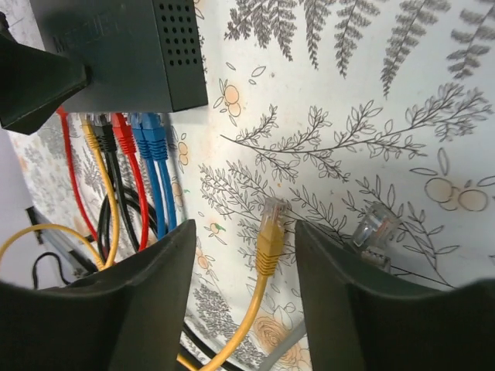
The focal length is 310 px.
What left-right shift would put the TCP in line with the yellow plug at pixel (271, 236)? (Unit: m) Answer in JSON. Use signs: + is right.
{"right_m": 0.014}
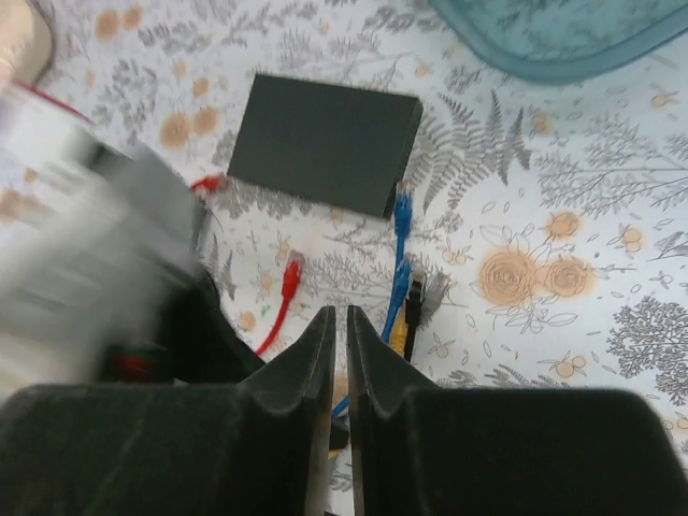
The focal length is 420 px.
What left-right shift would put the TCP in line with the blue tray at pixel (553, 42)? (Unit: m) Answer in JSON. Use signs: + is right.
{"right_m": 0.162}
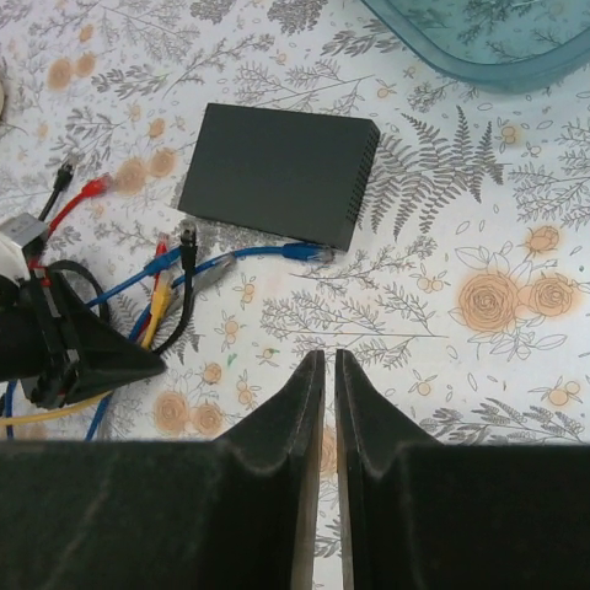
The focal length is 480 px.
What left-right shift would put the TCP in line with the blue tray at pixel (509, 46)? (Unit: m) Answer in JSON. Count right as positive.
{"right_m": 0.130}
